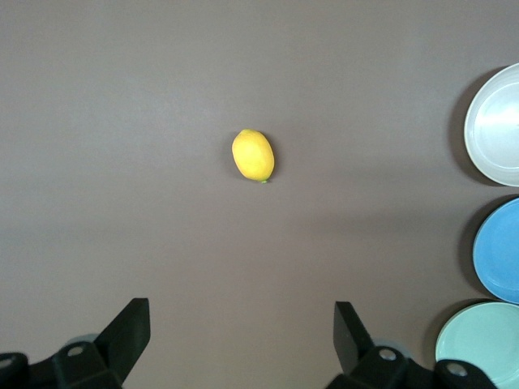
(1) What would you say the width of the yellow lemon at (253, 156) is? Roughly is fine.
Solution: 6cm wide.
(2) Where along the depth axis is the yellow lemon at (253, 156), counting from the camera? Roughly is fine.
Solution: About 49cm from the camera.
